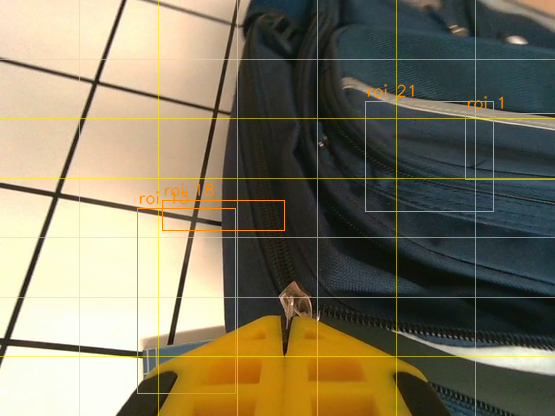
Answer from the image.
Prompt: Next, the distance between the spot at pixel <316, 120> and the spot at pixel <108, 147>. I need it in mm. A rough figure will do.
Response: Approx. 173mm

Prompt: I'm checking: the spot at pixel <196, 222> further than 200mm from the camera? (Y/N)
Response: Y

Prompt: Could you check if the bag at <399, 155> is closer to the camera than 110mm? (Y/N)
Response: N

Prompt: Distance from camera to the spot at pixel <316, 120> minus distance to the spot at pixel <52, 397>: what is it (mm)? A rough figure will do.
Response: Approx. -29mm

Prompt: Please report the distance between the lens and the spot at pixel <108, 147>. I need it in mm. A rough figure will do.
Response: Approx. 267mm

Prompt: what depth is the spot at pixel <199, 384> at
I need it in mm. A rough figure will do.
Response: Approx. 60mm

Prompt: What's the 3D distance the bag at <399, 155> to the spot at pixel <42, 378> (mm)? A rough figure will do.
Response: Approx. 253mm

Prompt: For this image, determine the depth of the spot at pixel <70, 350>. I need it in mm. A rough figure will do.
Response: Approx. 222mm

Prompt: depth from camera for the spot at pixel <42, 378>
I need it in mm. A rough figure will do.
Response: Approx. 214mm

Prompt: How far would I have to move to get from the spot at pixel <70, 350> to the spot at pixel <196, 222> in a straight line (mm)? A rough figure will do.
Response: Approx. 118mm

